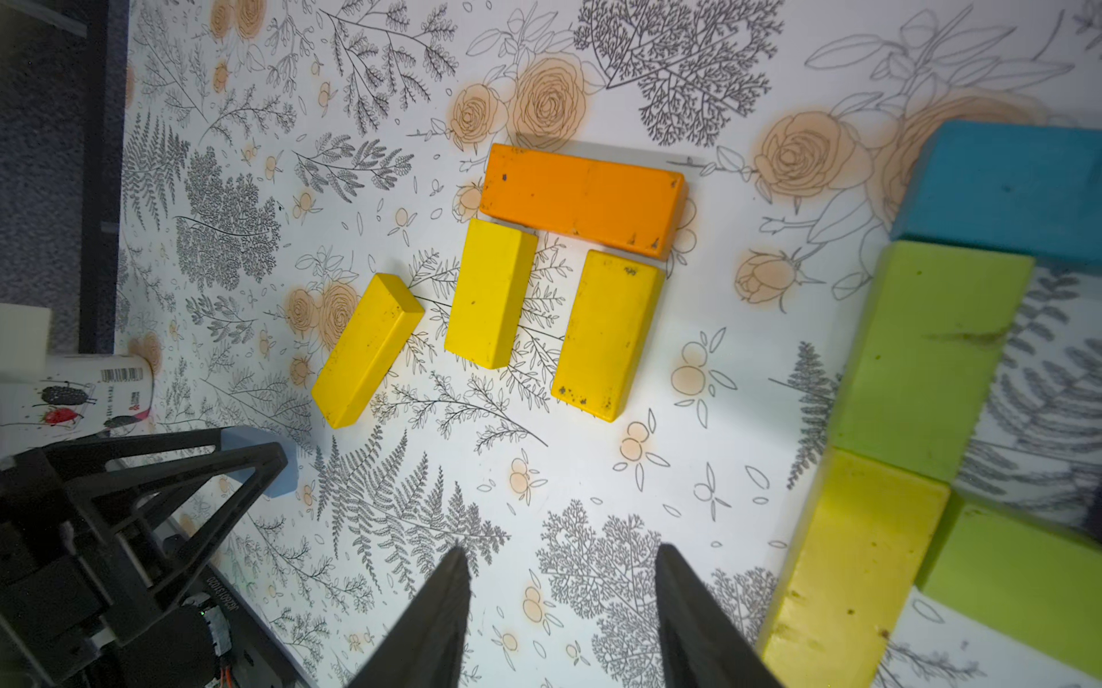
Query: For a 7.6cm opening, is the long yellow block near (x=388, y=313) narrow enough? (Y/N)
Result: Y
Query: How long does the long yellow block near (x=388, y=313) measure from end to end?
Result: 9.2cm
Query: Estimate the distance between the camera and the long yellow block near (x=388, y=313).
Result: 20.3cm
